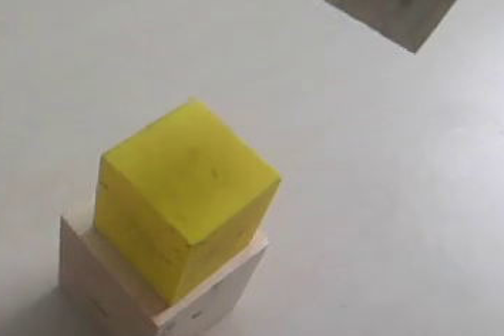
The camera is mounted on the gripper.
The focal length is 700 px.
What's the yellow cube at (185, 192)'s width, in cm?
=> Approximately 8.1 cm.
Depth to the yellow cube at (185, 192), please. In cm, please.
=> Depth: 30.7 cm.
